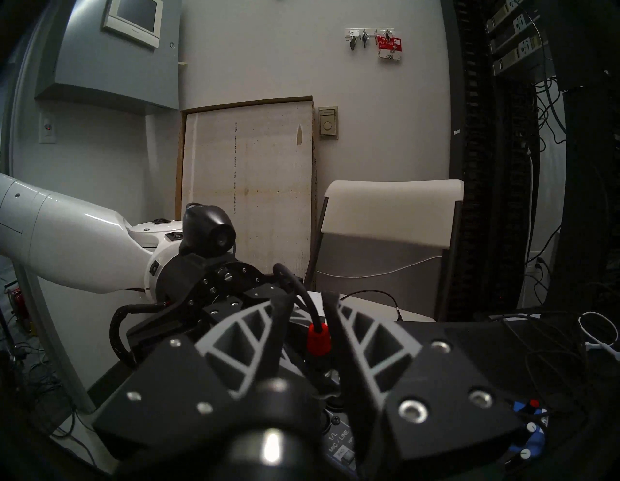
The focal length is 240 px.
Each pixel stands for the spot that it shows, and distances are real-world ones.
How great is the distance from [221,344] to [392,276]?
117.2cm

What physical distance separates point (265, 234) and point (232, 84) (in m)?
0.727

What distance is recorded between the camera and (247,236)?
1017mm

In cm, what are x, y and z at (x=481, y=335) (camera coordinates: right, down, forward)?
(23.9, 13.8, 28.6)

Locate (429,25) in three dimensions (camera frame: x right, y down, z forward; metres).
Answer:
(0.540, -0.921, 0.845)

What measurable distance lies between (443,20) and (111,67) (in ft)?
4.414

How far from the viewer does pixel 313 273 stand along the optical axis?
2.906 ft

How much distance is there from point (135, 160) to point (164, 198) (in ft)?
0.766

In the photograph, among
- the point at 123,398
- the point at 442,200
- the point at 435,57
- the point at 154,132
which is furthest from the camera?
the point at 154,132

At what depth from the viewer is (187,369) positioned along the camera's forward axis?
0.061m

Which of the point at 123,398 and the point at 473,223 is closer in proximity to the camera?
the point at 123,398

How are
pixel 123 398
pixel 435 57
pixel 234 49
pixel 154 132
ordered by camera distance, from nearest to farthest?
1. pixel 123 398
2. pixel 435 57
3. pixel 234 49
4. pixel 154 132

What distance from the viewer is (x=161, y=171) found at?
1.140 m

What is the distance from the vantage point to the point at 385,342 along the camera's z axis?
0.081 metres

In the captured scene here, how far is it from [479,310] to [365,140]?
92.4cm

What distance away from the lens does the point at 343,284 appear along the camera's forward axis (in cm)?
117.6

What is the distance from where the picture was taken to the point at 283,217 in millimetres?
989

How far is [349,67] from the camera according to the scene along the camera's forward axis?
952 mm

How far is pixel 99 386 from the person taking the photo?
0.786 metres

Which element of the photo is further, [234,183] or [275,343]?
[234,183]

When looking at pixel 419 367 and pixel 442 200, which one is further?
pixel 442 200

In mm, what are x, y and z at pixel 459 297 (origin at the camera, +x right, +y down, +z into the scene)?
(684, 283, 984)

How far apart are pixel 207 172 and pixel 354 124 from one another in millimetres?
692
